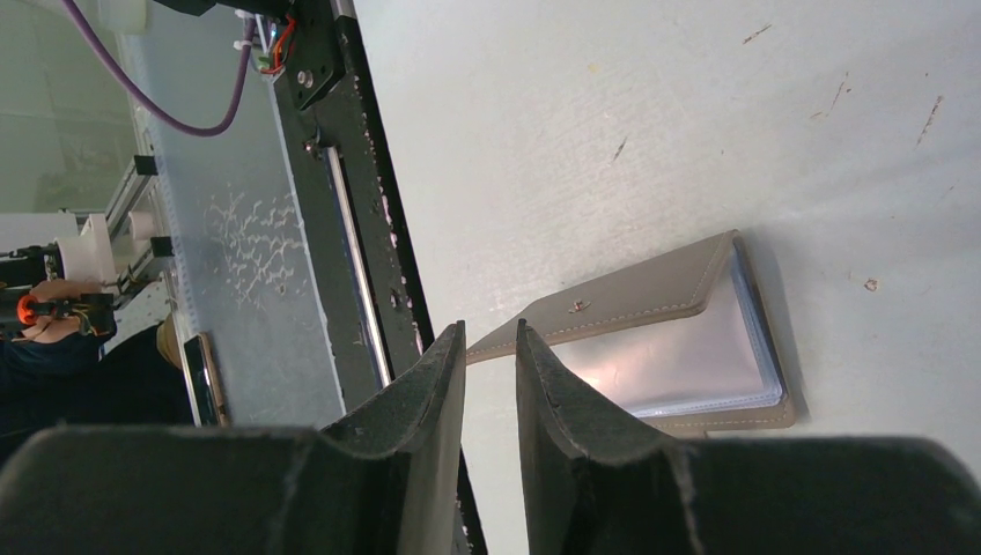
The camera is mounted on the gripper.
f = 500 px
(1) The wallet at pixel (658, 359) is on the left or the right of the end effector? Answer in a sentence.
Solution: To reach the wallet at pixel (658, 359), the hand has to go right.
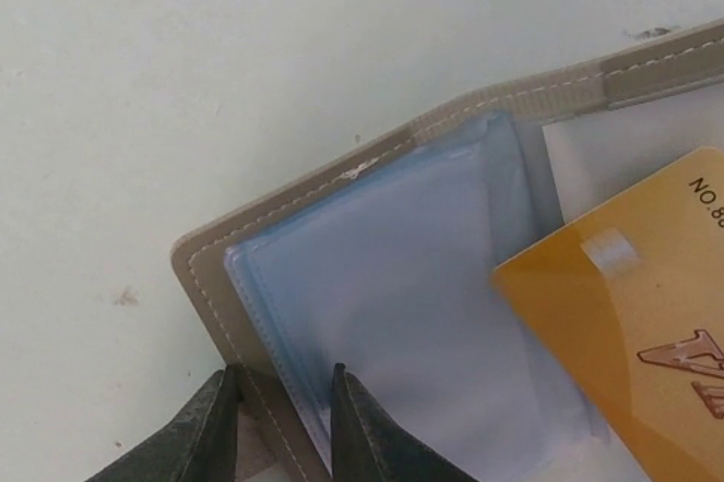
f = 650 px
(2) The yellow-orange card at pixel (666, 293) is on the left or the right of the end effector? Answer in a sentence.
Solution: To reach the yellow-orange card at pixel (666, 293), the hand has to go right.
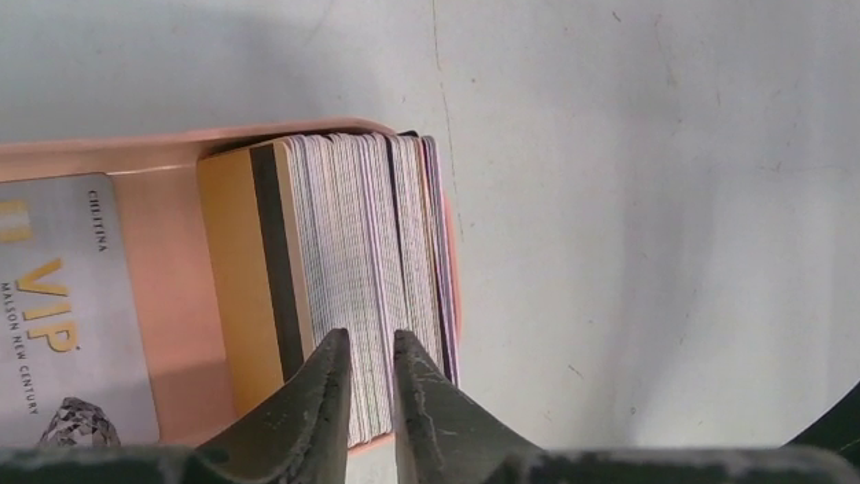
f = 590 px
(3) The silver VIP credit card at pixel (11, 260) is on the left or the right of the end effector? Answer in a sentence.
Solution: To reach the silver VIP credit card at pixel (11, 260), the hand has to go left.
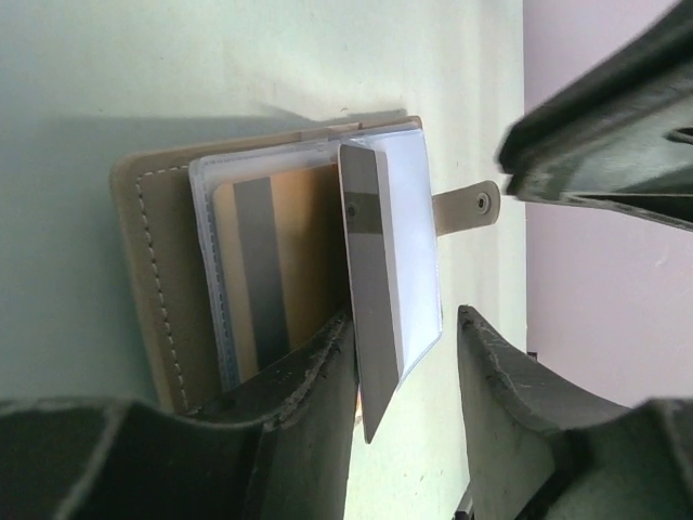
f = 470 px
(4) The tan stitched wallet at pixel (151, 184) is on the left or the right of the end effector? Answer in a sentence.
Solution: To reach the tan stitched wallet at pixel (151, 184), the hand has to go left.
